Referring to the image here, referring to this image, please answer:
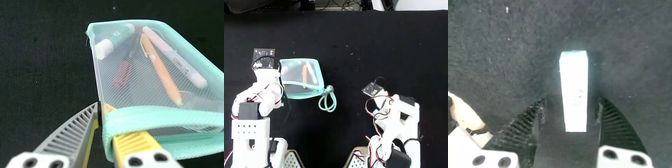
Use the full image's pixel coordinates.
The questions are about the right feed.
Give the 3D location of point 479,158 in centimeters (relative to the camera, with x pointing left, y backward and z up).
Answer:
(3.9, -7.4, -3.5)

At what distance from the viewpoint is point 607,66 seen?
11.0 cm

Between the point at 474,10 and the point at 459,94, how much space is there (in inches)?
2.88

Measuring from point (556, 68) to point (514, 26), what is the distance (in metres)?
0.040

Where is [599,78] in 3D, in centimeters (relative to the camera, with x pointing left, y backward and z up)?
(-2.7, -11.4, 0.4)

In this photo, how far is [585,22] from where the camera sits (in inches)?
3.87

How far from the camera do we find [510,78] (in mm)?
122

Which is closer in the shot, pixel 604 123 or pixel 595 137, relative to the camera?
pixel 604 123

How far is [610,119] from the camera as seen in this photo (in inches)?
3.92

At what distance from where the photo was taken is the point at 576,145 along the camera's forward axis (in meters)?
0.157

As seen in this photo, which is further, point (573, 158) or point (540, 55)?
point (573, 158)

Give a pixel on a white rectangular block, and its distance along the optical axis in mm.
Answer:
(573, 87), 109 mm

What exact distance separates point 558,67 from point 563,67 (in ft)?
0.054

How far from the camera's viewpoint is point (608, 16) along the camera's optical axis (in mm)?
96

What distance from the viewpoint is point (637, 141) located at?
8.4cm

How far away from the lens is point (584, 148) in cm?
15.8
